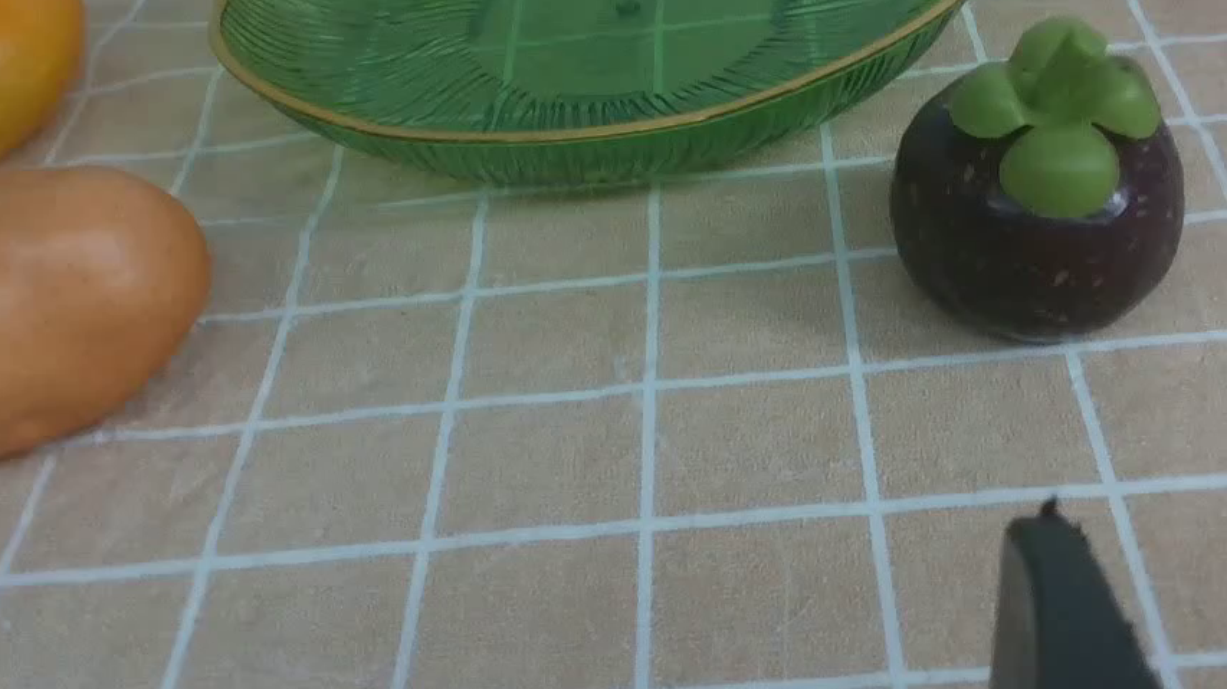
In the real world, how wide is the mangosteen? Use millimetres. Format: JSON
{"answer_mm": 62}

